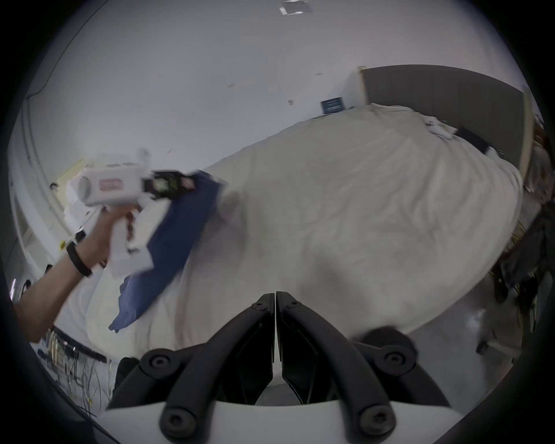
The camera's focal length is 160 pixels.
The camera's distance to the point at (347,310) comes out to 194 millimetres.
The range from the camera to the point at (310,127) is 832 millimetres.
Seen from the camera, of the point at (222,297) and the point at (346,180) the further one is the point at (346,180).
From the lens, the point at (222,88) is about 842 millimetres away.
The estimated depth of the point at (243,129) from the camera is 1057 millimetres.
The range from the camera to the point at (295,232) is 327 millimetres.
As the crow flies, the point at (346,180) to the point at (222,88) is 1082 millimetres.
